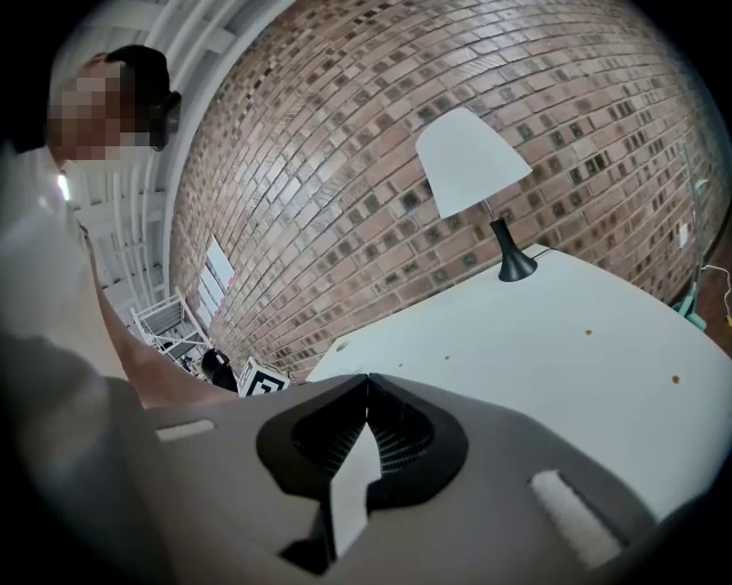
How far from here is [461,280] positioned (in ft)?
1.63

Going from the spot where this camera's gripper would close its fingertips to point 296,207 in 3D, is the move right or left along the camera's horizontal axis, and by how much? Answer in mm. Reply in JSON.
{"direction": "left", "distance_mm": 257}

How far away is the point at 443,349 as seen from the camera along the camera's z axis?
0.993 feet

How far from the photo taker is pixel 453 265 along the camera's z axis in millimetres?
491

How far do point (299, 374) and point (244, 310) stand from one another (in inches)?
21.91

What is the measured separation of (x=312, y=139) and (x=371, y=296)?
0.60 metres

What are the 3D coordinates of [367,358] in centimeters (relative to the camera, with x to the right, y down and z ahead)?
(0.4, 18.4, 44.7)

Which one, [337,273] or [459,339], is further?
[337,273]

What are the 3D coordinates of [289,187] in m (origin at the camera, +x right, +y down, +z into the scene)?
(-0.291, -0.391, 0.571)

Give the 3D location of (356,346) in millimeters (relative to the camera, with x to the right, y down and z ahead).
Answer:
(-33, 188, 557)

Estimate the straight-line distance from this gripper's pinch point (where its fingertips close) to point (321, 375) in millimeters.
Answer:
483

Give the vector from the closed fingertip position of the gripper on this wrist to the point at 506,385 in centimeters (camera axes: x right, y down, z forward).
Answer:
(18.0, 6.5, 5.6)

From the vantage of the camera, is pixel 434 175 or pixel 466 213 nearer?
pixel 434 175

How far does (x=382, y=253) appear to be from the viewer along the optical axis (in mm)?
554

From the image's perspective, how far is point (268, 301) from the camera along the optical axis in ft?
2.80

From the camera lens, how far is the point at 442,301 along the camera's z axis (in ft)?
1.55

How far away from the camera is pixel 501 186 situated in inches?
8.44

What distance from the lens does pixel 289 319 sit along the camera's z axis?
2.767ft

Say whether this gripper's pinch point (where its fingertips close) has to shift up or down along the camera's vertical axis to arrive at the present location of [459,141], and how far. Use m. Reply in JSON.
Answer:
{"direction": "up", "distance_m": 0.315}

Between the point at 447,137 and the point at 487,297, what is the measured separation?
33.6 cm

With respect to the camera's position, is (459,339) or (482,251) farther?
(482,251)

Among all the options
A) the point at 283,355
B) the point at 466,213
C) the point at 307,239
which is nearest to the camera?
the point at 466,213

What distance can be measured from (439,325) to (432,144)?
378 mm

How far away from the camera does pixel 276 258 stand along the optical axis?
2.369 ft

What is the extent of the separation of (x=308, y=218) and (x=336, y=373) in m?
0.54

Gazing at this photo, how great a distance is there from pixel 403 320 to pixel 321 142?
0.65 metres

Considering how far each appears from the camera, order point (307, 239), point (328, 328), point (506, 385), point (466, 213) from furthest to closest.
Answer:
1. point (328, 328)
2. point (307, 239)
3. point (466, 213)
4. point (506, 385)
